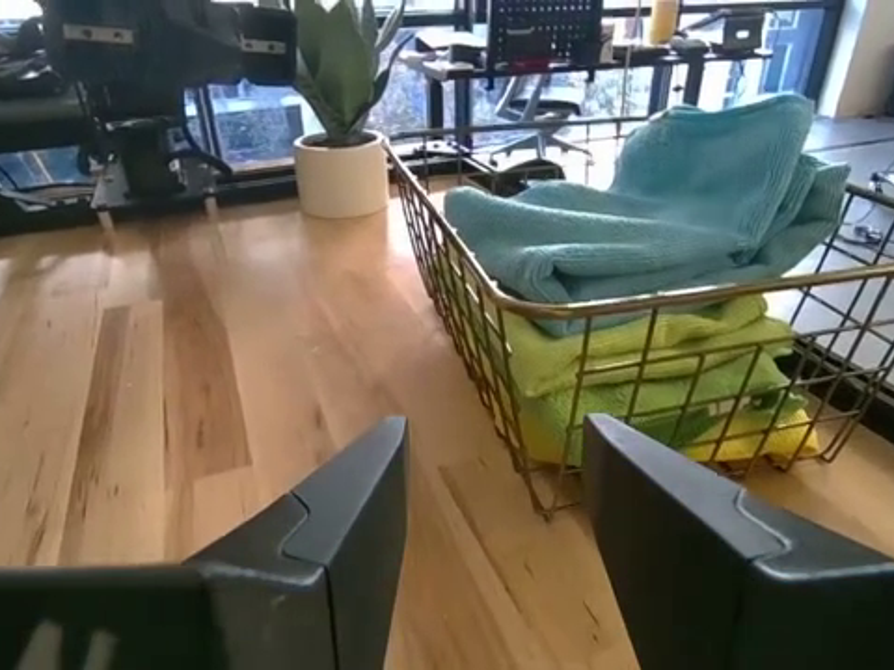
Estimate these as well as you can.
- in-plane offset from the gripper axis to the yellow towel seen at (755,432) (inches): right: 5.3, down: 3.3
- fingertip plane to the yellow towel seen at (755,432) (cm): 15.2
